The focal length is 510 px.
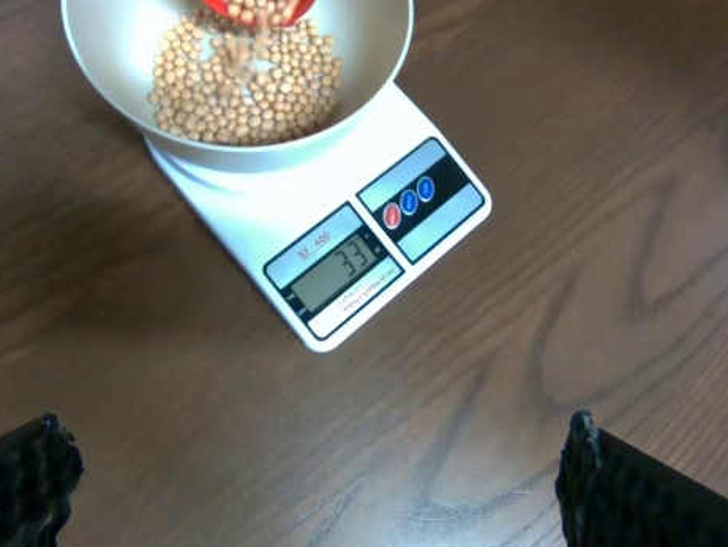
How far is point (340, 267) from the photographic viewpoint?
30.1 centimetres

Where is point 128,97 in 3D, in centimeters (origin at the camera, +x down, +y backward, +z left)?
(-9.2, -25.7, 12.3)

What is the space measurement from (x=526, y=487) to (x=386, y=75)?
24.0 cm

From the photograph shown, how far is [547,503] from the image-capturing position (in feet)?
0.993

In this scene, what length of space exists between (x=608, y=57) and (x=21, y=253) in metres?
0.428

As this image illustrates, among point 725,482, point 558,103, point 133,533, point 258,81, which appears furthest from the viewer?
point 558,103

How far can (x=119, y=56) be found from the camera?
10.22 inches

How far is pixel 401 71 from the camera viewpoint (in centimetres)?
36.3

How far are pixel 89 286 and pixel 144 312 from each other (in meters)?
0.036

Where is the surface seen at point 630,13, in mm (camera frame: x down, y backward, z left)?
(-203, -415, -208)

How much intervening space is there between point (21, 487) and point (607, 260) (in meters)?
0.352

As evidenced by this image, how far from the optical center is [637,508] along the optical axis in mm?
80

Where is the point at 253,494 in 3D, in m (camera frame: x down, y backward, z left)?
(0.119, -0.273, 0.060)

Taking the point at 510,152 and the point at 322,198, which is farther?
the point at 510,152

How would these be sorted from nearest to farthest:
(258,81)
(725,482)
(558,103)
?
(258,81) < (725,482) < (558,103)

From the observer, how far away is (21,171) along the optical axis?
0.967ft

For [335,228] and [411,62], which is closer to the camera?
[335,228]

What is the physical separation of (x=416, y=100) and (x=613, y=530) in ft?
1.040

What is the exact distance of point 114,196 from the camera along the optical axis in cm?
30.1

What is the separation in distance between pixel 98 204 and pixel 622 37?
40.0 centimetres

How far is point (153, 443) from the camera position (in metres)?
0.270

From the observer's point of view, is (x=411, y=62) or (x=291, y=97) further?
(x=411, y=62)

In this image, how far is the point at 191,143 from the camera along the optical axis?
0.698 ft
